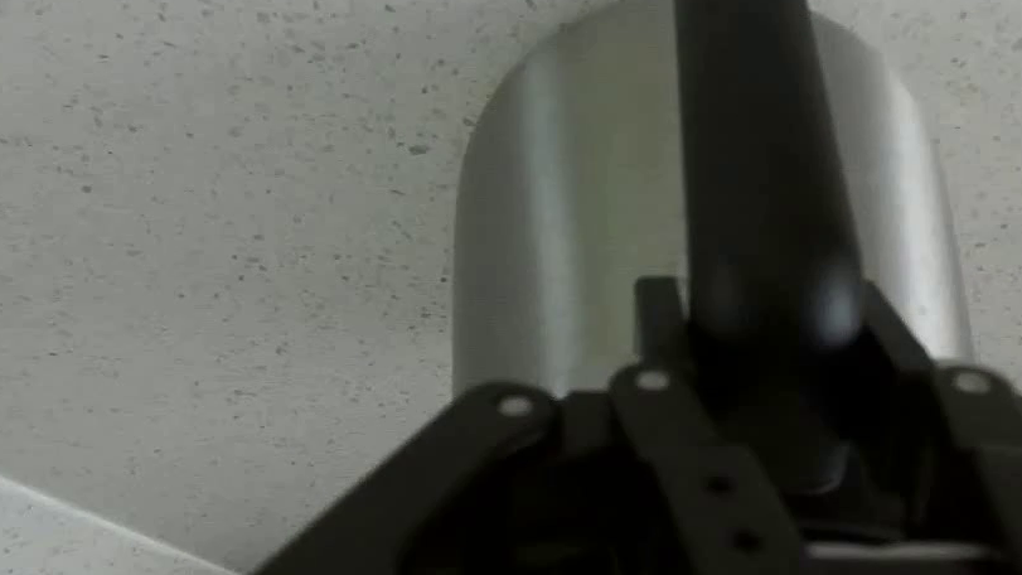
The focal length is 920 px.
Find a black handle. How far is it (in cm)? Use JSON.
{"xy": [775, 270], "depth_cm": 14.6}
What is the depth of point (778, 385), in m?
0.14
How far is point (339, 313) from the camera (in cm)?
37.5
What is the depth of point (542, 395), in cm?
12.2
